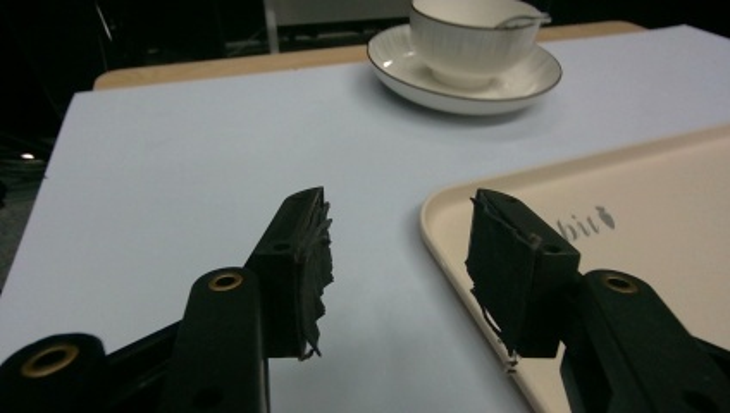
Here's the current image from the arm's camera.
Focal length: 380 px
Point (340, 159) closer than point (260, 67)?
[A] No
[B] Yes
B
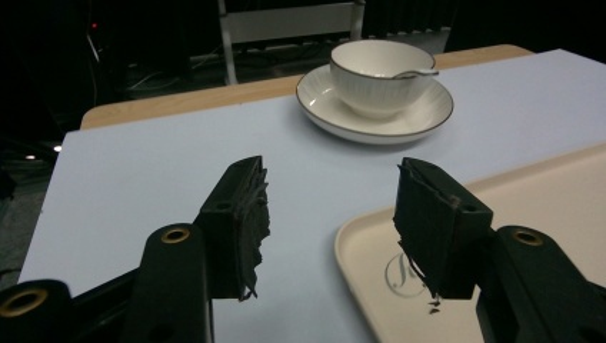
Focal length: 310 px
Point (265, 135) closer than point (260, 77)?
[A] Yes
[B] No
A
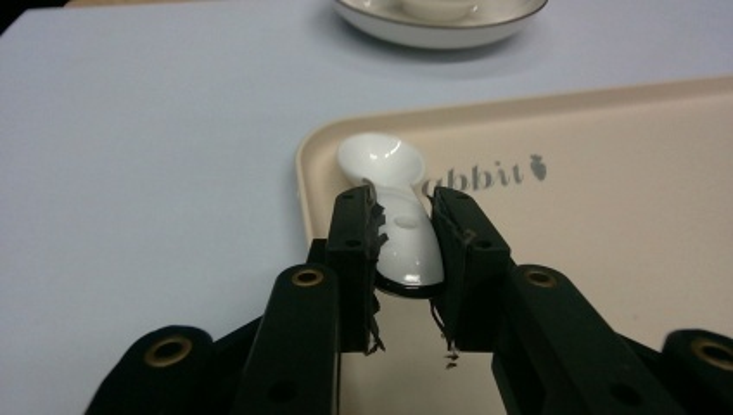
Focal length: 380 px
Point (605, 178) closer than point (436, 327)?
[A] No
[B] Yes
A
